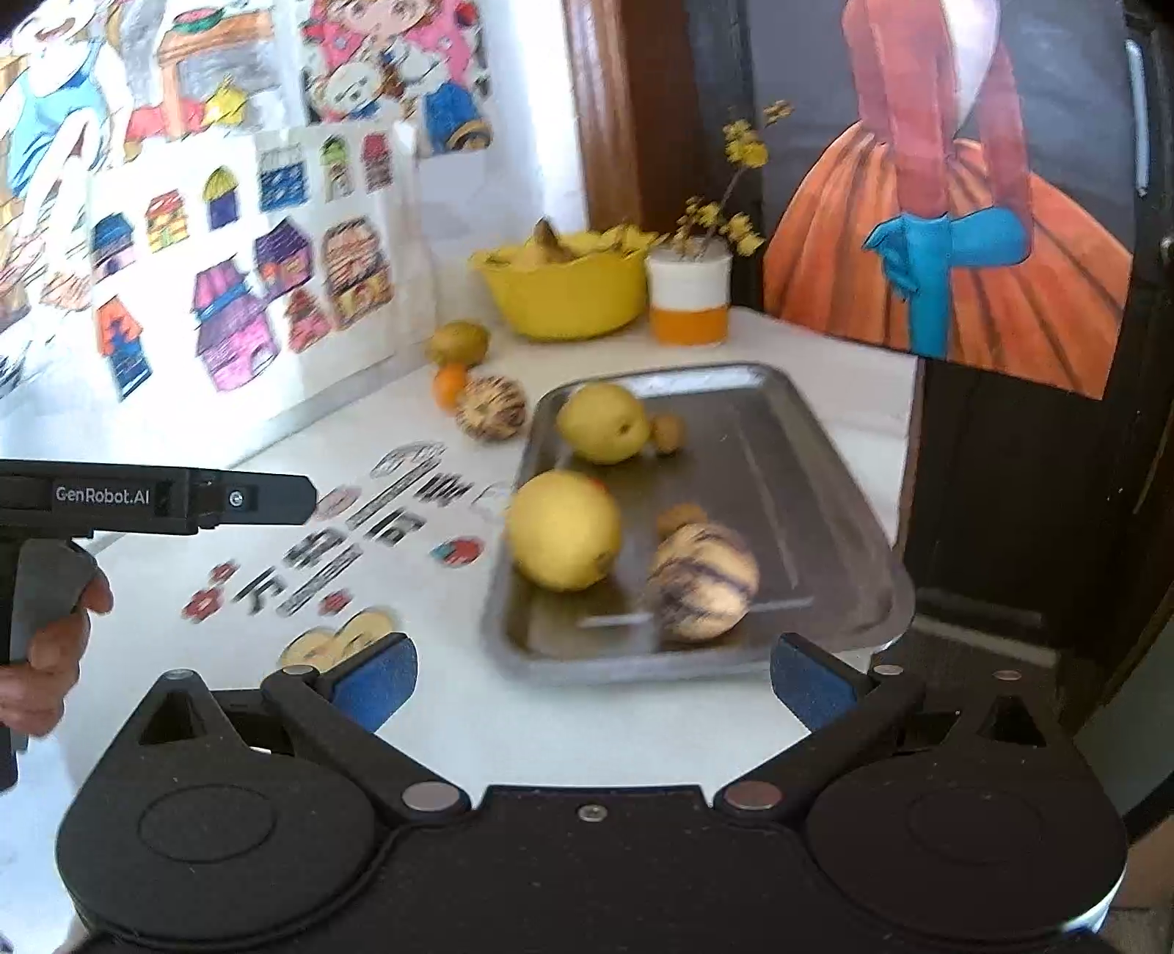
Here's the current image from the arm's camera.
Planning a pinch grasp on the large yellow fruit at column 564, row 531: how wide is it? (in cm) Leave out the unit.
5.7

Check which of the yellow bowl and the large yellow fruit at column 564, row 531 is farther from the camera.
yellow bowl

